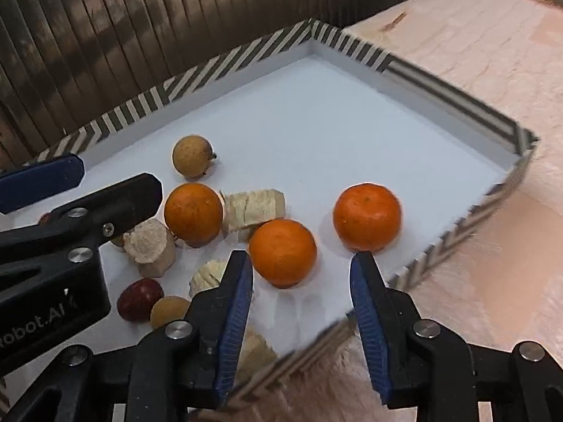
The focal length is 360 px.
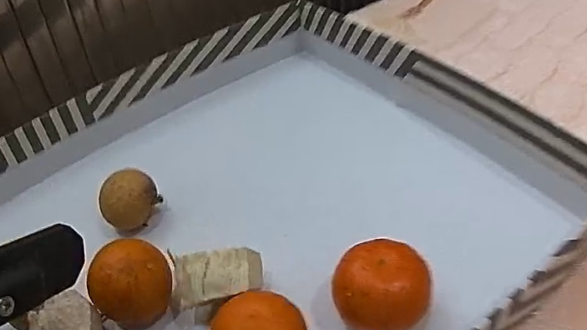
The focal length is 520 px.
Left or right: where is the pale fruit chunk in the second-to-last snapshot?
left
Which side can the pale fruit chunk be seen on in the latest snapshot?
left
